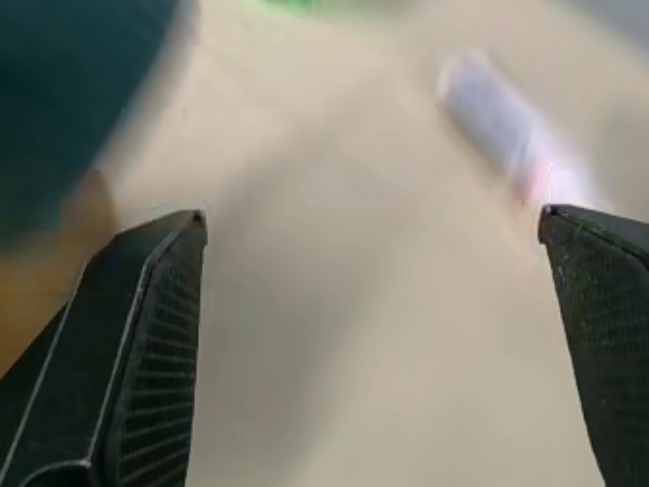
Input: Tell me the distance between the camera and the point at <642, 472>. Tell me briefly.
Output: Close to 0.076 m.
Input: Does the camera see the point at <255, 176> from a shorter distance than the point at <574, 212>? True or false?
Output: false
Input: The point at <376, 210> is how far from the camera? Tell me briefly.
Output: Approximately 0.351 m.
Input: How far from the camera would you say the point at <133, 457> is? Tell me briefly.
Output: I'd say 0.065 m.
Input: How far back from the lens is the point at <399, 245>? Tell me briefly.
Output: About 0.337 m.
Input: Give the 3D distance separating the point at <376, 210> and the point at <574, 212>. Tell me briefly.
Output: Somewhere around 0.251 m.
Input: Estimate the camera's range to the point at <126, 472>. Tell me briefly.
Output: The point at <126, 472> sits about 0.063 m away.
